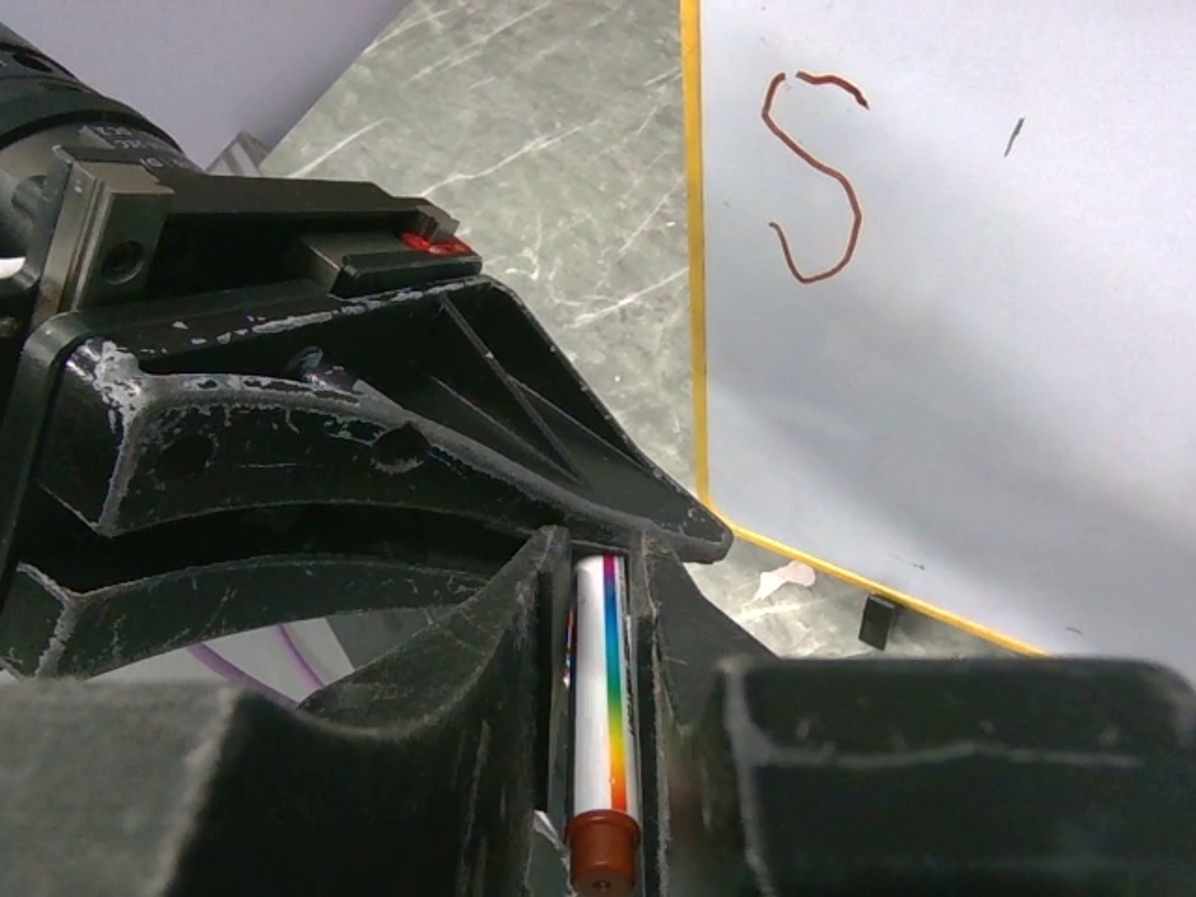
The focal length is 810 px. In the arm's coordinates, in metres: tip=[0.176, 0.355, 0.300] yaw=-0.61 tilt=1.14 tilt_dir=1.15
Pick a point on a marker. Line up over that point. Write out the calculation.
Marker: at (602, 739)
Going straight down, the gripper lands at: (837, 605)
Offset right in the image ≈ 0.015 m, after correcting for the viewing angle (in raw pixels, the point is left of the landing spot)
Offset up in the image ≈ -0.030 m
Image right, in the arm's axes = (cos(yaw), sin(yaw)) = (cos(-0.61), sin(-0.61)) = (0.820, -0.573)
Image up, in the arm's axes = (-sin(yaw), cos(yaw)) = (0.573, 0.820)
Move = offset right · image right + offset up · image up = 0.015 · (0.820, -0.573) + (-0.030) · (0.573, 0.820) = (-0.005, -0.033) m
Target = tip + move = (0.176, 0.355) + (-0.005, -0.033) = (0.171, 0.322) m
Length of the move = √((-0.005)² + (-0.033)²) = 0.033 m
Lined up before moving (within 0.02 m)? 0.033 ≥ 0.02, so no
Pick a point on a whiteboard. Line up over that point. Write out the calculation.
Whiteboard: at (1054, 204)
Going straight down, the gripper lands at: (837, 605)
Offset right in the image ≈ 0.095 m
Offset up in the image ≈ 0.105 m
Image right, in the arm's axes = (cos(yaw), sin(yaw)) = (cos(-0.61), sin(-0.61)) = (0.820, -0.573)
Image up, in the arm's axes = (-sin(yaw), cos(yaw)) = (0.573, 0.820)
Move = offset right · image right + offset up · image up = 0.095 · (0.820, -0.573) + 0.105 · (0.573, 0.820) = (0.138, 0.032) m
Target = tip + move = (0.176, 0.355) + (0.138, 0.032) = (0.314, 0.387) m
Length of the move = √(0.138² + 0.032²) = 0.142 m
Lined up before moving (within 0.02 m)? 0.142 ≥ 0.02, so no
